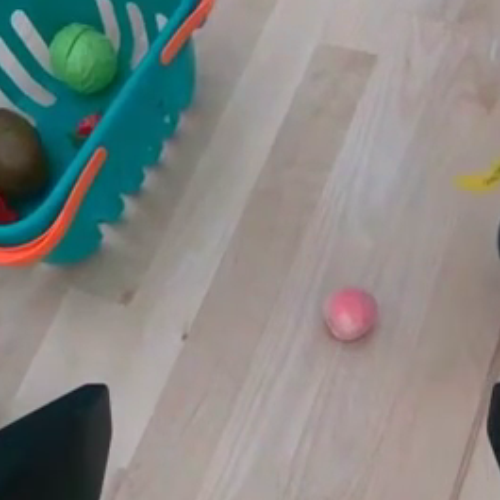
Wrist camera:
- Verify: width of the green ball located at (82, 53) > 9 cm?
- No
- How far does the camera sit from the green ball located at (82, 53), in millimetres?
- Along the camera's viewing axis, the green ball located at (82, 53) is 445 mm out.
